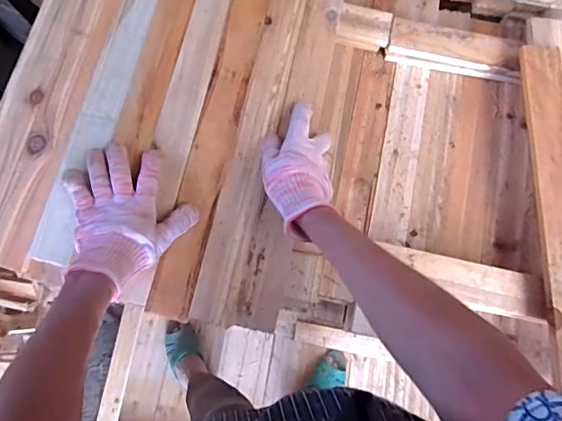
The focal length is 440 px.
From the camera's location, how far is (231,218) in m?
0.56

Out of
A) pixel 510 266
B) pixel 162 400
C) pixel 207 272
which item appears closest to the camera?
pixel 207 272

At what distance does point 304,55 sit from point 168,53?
0.621ft

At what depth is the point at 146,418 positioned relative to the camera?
1261 millimetres

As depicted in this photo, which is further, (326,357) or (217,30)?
(326,357)

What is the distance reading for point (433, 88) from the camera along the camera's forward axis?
0.65 m

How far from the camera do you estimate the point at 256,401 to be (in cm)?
129.0

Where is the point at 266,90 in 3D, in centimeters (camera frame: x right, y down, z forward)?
(-2.0, -16.6, 57.6)

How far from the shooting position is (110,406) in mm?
1230

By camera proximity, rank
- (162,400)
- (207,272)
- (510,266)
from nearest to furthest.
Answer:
1. (207,272)
2. (510,266)
3. (162,400)

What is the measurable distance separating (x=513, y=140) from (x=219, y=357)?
98.3 cm

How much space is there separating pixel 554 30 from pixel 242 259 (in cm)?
56.1

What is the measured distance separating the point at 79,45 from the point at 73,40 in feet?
0.04

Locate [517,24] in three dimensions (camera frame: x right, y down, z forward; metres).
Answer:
(0.373, -0.295, 0.659)

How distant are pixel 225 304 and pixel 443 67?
46.7 cm

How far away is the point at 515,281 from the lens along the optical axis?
57.8 cm

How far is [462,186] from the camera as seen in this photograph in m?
0.63

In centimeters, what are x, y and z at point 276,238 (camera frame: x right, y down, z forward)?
(-0.6, 3.2, 55.6)

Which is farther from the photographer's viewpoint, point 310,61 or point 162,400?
point 162,400

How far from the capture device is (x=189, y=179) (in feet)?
1.82

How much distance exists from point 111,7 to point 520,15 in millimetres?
620

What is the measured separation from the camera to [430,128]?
64.0 centimetres

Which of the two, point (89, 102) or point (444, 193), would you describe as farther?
point (444, 193)
